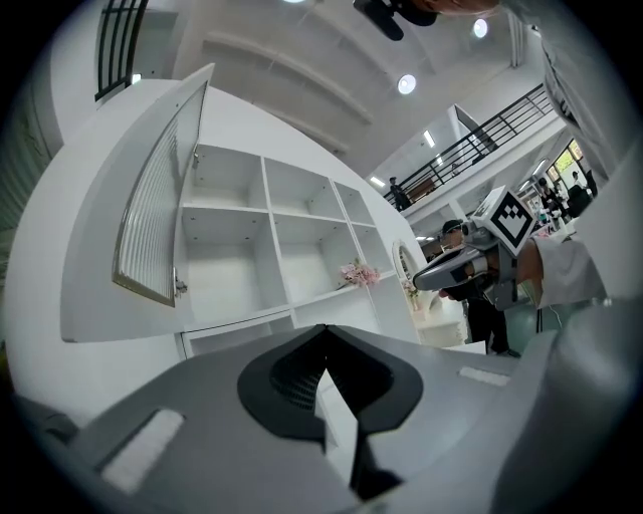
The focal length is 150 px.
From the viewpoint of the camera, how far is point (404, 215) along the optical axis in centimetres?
397.0

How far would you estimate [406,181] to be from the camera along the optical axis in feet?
13.306

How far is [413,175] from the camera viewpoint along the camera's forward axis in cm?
385.2

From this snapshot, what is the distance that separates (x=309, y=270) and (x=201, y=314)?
510 millimetres

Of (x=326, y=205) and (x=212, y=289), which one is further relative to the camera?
(x=326, y=205)

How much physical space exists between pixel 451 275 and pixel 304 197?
2.913 feet

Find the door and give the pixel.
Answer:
[162, 200]

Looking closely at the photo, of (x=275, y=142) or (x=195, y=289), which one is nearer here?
(x=195, y=289)

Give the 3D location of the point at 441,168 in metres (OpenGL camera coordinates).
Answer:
(3.732, 2.784, -3.687)

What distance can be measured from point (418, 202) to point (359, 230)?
155.20 inches

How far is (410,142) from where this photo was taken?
13.091ft

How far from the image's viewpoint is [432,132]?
3751 mm

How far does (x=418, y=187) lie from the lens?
386.6cm

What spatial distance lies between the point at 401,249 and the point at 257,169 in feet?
5.343

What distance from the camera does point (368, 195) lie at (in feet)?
5.684

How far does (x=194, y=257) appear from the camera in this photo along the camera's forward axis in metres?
0.462

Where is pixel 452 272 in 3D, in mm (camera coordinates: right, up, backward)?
(175, -23, -169)
